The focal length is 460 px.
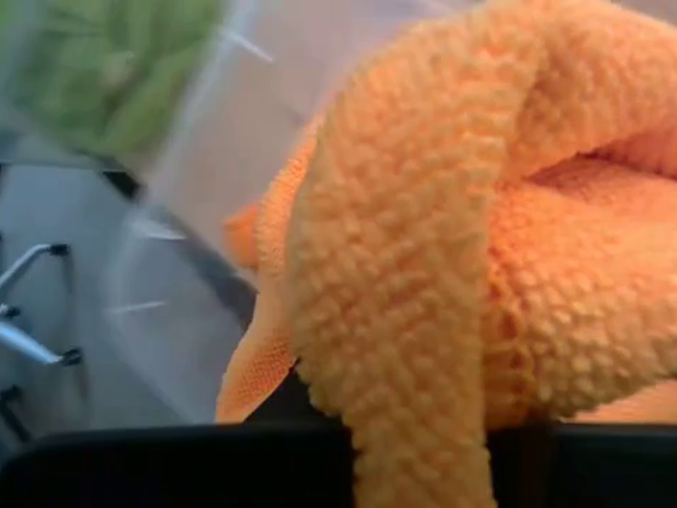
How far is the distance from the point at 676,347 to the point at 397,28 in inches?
11.45

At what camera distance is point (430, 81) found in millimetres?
64

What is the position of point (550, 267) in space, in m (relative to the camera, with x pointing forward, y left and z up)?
(0.063, -0.029, -0.002)

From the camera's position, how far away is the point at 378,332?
0.197 feet

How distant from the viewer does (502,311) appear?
61 mm

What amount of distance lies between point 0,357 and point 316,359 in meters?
1.873

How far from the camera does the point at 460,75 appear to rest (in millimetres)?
64

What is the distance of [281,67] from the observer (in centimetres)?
33.7

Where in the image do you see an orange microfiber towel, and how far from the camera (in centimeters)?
[484,254], 6.1 centimeters

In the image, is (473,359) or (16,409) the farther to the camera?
(16,409)

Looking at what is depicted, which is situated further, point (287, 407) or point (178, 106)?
point (178, 106)

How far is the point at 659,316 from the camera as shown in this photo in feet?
0.201

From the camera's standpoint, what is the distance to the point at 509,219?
6.7 centimetres

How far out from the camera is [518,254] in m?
0.063

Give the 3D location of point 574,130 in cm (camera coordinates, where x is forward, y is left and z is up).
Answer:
(7.0, -3.6, 1.9)

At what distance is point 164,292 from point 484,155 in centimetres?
19.3

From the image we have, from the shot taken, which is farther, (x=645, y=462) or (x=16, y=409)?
(x=16, y=409)

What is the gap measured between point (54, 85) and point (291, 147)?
15.3cm
